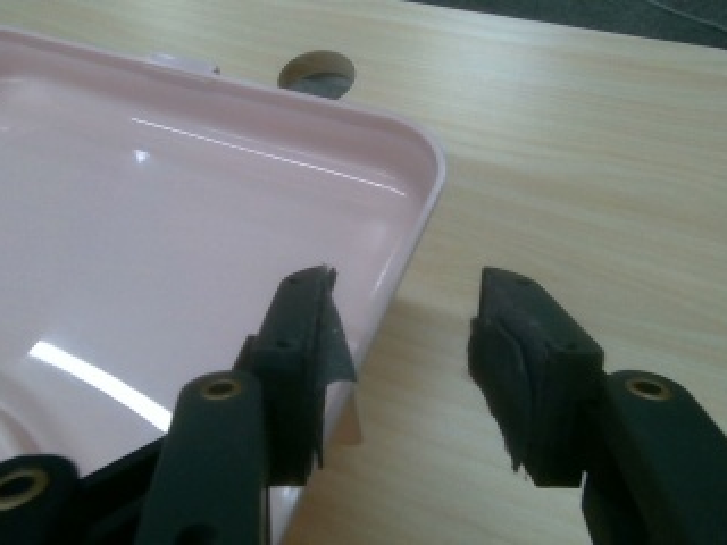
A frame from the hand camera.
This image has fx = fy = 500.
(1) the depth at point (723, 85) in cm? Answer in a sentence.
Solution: From the look of it, point (723, 85) is 28.0 cm from the camera.
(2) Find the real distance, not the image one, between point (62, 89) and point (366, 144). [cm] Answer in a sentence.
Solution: The real-world distance between point (62, 89) and point (366, 144) is approximately 13.6 cm.
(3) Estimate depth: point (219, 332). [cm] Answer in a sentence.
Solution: Point (219, 332) is at a depth of 17.0 cm.
